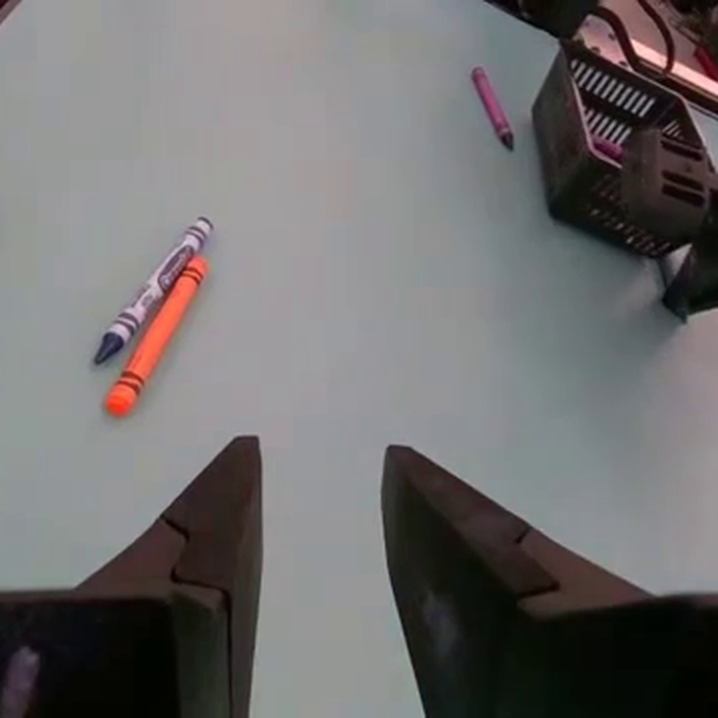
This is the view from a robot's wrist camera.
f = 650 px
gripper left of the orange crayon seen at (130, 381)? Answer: Nope.
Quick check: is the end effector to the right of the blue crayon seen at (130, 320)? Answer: Yep.
